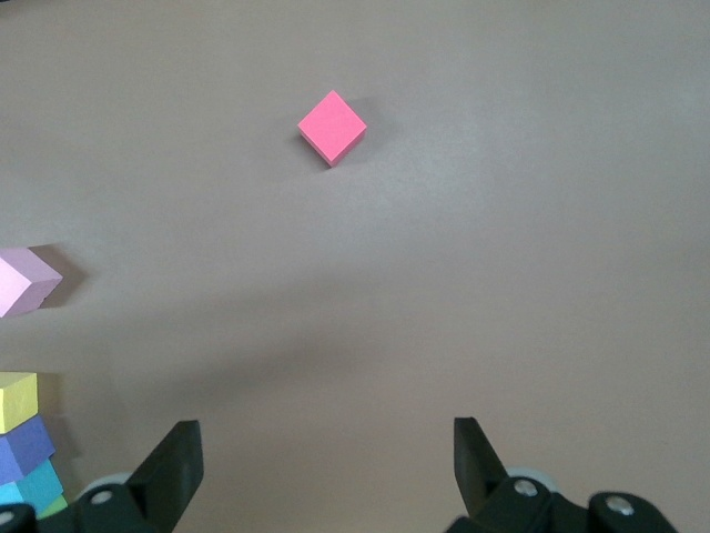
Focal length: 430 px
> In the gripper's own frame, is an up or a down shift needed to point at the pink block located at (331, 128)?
up
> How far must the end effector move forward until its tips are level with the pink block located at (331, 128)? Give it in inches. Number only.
14.6
